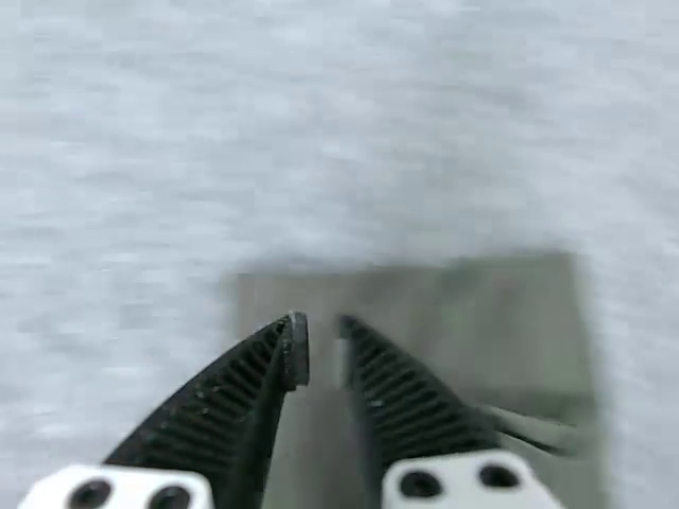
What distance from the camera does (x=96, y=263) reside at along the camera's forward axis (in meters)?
0.20

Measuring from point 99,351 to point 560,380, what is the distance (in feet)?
0.73

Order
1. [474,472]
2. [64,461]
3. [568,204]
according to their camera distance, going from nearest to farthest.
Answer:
[474,472] < [64,461] < [568,204]

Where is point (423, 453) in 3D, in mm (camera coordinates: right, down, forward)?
(16, 34, 81)

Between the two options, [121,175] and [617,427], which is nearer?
[121,175]

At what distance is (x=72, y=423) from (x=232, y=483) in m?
0.16

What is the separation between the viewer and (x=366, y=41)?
231 millimetres

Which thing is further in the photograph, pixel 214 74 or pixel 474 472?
pixel 214 74

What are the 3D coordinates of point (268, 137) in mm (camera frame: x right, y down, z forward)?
(-26, -50, 219)

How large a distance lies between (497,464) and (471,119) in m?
0.20

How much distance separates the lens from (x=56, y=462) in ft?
0.66

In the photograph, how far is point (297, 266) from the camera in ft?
0.72

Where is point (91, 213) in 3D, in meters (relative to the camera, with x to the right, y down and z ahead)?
(-0.098, -0.014, 0.202)

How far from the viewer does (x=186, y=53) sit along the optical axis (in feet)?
0.70

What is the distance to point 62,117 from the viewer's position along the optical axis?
20.1 cm

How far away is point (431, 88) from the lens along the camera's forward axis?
23.6 centimetres

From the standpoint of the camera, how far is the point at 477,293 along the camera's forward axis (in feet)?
0.79

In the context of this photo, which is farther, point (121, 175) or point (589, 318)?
point (589, 318)

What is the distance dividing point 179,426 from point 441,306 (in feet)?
0.55

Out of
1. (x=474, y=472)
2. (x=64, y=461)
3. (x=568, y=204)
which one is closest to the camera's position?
(x=474, y=472)

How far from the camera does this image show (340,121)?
8.91 inches

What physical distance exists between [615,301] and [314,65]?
19.8cm

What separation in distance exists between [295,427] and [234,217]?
0.10 metres
